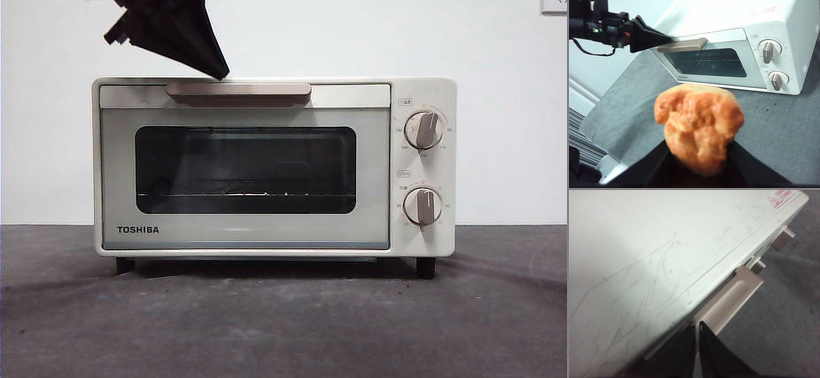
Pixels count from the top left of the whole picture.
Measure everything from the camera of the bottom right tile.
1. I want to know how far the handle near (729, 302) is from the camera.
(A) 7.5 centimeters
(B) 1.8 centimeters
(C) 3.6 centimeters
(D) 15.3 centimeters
(D) 15.3 centimeters
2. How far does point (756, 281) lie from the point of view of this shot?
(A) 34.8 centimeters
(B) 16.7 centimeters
(B) 16.7 centimeters
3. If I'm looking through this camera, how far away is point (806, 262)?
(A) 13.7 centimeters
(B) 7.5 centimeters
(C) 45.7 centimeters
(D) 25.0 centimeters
(C) 45.7 centimeters
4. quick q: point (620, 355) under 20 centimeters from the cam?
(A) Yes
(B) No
(A) Yes
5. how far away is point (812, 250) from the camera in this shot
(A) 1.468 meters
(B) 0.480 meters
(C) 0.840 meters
(B) 0.480 meters
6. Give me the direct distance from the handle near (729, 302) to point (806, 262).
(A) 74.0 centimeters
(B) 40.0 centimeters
(B) 40.0 centimeters
